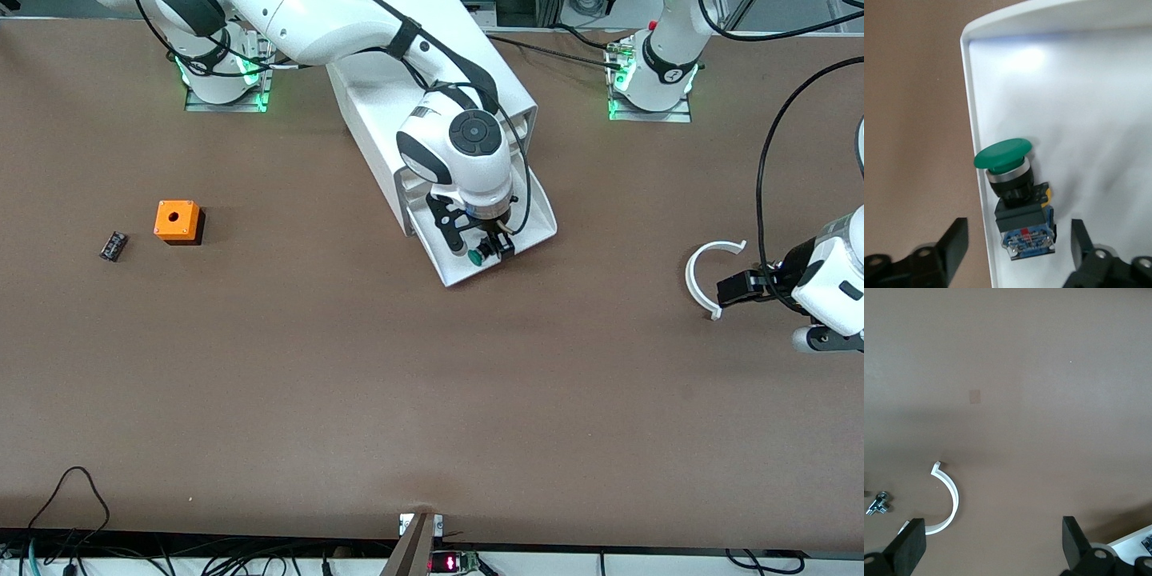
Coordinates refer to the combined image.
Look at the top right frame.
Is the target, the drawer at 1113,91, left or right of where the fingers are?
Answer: Easy: right.
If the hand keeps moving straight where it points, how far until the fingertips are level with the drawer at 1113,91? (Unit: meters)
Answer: It's 0.005 meters.
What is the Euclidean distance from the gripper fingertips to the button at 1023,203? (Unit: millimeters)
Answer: approx 19 millimeters
